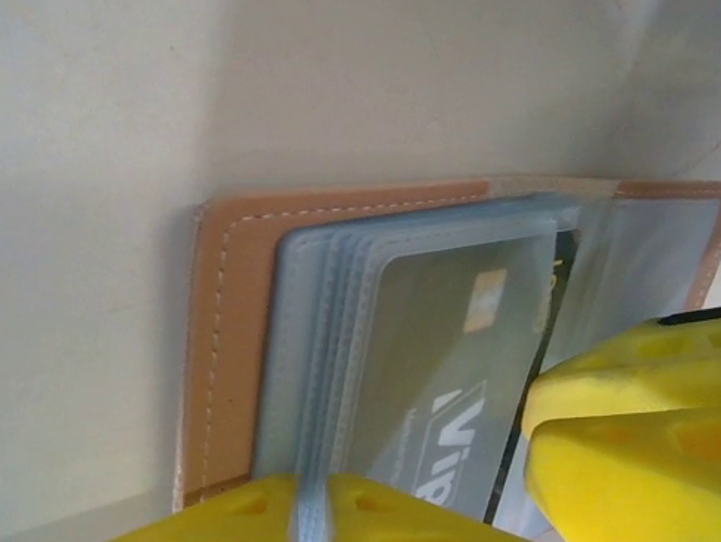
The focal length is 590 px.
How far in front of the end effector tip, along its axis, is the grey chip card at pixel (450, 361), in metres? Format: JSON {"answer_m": 0.019}
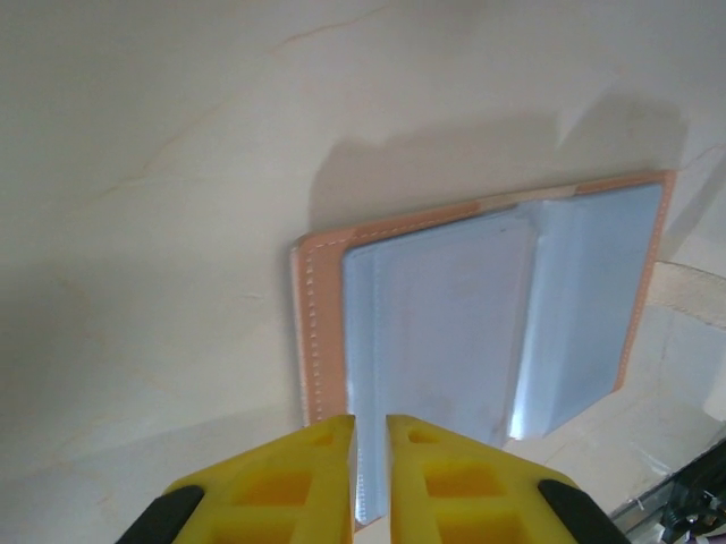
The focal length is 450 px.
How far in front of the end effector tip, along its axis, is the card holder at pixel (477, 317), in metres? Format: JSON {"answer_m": 0.046}
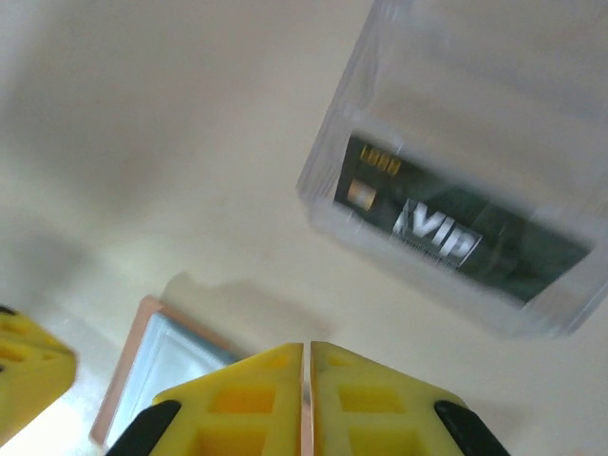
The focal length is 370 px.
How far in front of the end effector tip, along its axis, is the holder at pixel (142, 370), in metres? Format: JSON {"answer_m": 0.083}
